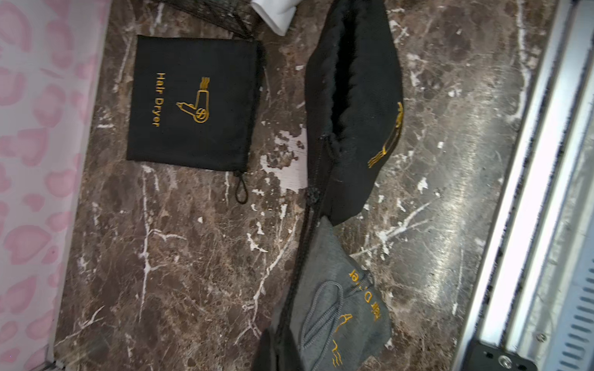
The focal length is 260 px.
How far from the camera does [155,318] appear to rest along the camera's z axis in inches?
17.62

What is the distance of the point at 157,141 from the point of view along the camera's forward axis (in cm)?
44.3

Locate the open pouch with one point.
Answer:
(354,105)

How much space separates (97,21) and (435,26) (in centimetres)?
61.7

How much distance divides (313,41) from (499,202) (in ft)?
1.088

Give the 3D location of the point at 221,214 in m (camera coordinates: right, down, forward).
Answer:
(-0.131, 0.046, 0.427)

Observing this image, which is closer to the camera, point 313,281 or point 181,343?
point 313,281

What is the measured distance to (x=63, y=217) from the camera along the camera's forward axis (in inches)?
19.89

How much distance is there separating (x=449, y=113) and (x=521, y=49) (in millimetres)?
105

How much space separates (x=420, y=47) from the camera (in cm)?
37.6

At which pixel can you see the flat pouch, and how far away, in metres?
(191,101), 0.441 metres

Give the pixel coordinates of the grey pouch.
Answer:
(342, 325)

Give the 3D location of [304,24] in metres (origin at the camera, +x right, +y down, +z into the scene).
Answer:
(0.009, -0.233, 0.409)

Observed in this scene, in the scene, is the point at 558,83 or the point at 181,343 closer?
the point at 558,83

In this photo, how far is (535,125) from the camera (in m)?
0.349

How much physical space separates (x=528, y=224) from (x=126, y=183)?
0.632 m

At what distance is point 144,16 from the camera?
46.8cm

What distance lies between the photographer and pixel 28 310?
1.553 ft

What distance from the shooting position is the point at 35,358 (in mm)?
503

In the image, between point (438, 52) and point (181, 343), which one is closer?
point (438, 52)
